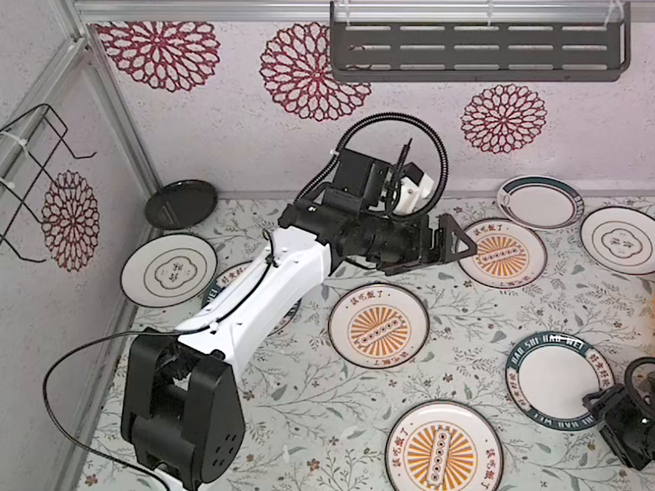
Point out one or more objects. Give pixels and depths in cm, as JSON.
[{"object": "small black dish", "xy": [183, 204], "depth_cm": 121.6}]
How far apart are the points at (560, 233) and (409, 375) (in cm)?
44.8
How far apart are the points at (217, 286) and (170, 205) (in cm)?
31.8
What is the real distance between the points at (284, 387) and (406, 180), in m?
0.42
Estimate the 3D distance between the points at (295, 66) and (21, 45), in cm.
42.0
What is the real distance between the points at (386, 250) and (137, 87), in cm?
65.9
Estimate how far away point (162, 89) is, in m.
1.09
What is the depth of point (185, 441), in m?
0.49
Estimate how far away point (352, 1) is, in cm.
94.7
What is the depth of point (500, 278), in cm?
110.1
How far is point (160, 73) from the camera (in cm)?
106.3
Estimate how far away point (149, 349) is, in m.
0.49
